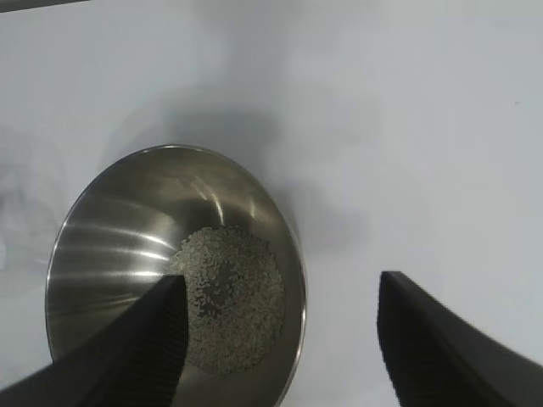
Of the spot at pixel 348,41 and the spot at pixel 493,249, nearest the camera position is the spot at pixel 493,249.
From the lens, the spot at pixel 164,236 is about 35.9 centimeters away.
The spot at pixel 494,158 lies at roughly 32.1 centimeters from the camera.
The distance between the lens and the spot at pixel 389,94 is 35.5 centimeters.
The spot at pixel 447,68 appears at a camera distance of 34.5 centimeters.
